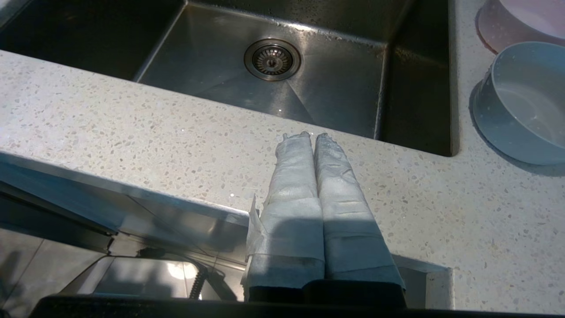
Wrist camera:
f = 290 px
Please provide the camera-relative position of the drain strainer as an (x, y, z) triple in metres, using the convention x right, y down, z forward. [-0.028, -0.223, 0.622]
